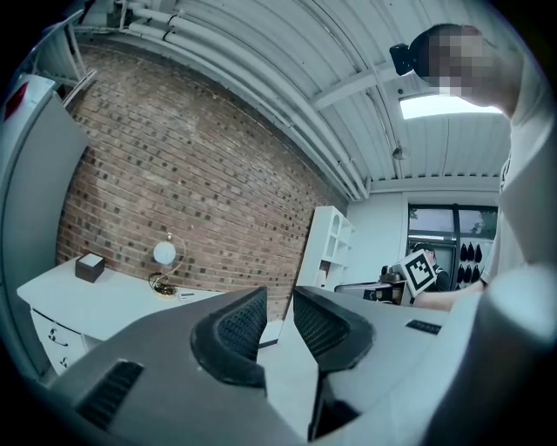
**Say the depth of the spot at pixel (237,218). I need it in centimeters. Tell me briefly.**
Along the camera's viewing axis, the spot at pixel (237,218) is 109.9 cm out.

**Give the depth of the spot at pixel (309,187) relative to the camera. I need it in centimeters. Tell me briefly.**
Looking through the camera, the spot at pixel (309,187) is about 171.1 cm away.

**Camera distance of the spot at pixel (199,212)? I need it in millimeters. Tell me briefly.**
From the viewpoint of this photo, the spot at pixel (199,212) is 904 mm away.

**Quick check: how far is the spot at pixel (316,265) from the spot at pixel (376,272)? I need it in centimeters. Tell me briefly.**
Straight-line distance, the spot at pixel (316,265) to the spot at pixel (376,272): 118.9 cm.

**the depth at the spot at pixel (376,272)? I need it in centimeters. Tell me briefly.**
In this image, the depth of the spot at pixel (376,272) is roughly 171.3 cm.

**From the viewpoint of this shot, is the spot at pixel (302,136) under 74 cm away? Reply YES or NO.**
NO

